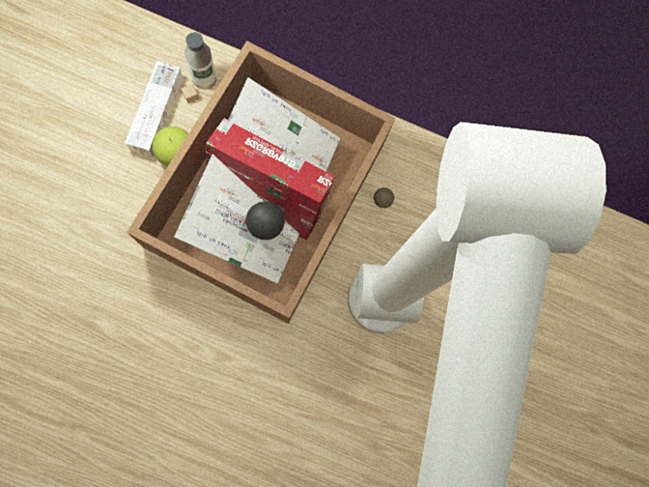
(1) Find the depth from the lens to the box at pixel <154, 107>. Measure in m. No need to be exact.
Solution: 1.12 m
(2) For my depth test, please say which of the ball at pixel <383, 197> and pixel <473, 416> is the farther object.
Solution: The ball at pixel <383, 197>
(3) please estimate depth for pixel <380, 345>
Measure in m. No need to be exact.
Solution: 1.09 m
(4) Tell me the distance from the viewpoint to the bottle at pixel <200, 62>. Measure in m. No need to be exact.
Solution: 1.08 m
